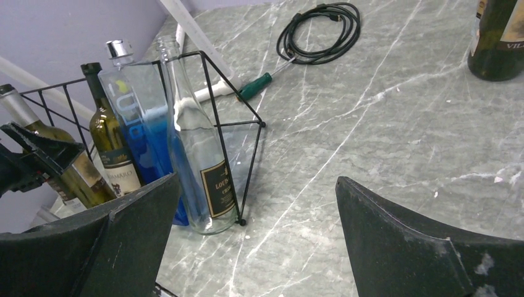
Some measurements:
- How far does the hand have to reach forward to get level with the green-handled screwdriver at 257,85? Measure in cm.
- Around 38.6 centimeters
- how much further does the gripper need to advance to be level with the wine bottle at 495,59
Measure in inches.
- Around 9.7 inches
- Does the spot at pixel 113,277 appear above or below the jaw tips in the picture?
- Below
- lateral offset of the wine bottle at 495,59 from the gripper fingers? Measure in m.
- Right 0.319 meters
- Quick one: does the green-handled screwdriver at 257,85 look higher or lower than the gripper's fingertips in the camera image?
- Higher
